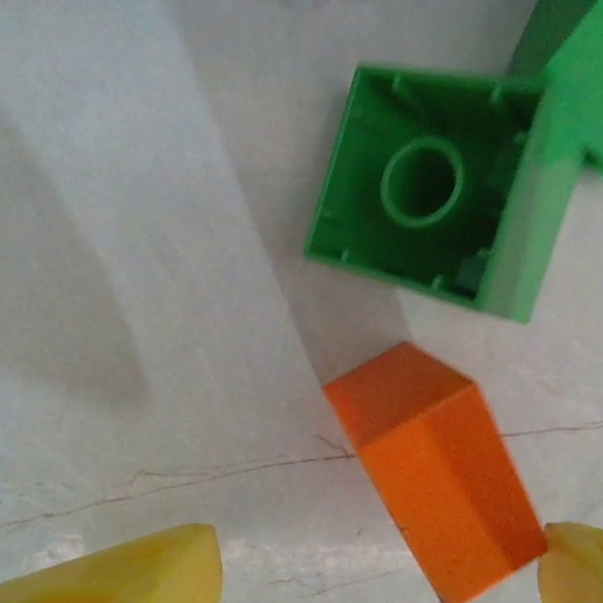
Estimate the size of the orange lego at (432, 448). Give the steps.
True span ≈ 4.2 cm
Edge pixels: (381, 355), (504, 577)
Apparent span = √((504 - 381)² + (577 - 355)²) = 254 px
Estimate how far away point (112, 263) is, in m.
0.092
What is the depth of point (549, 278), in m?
0.112
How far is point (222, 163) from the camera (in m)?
0.093
